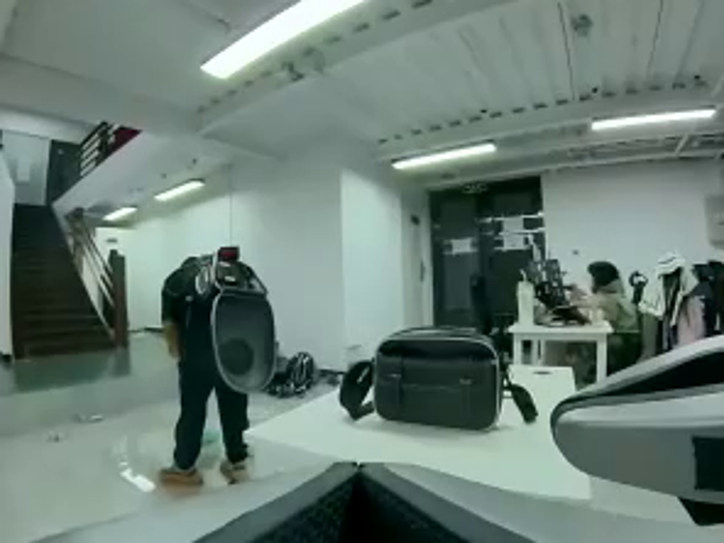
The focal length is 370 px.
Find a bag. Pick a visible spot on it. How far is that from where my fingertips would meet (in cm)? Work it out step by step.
Where the fingertips would meet: pixel (374, 465), depth ≈ 11.0 cm
Bag: pixel (436, 377), depth ≈ 65.8 cm
Ahead = object depth − fingertip depth = 65.8 − 11.0 = 54.8 cm
Right of the fingertips ≈ 15.3 cm
Down from the fingertips ≈ 9.7 cm
Distance = √(ahead² + right² + down²) = √(54.8² + 15.3² + 9.7²) = 57.7 cm
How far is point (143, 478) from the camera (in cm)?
179.0
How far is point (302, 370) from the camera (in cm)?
372.2
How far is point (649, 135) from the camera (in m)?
3.180
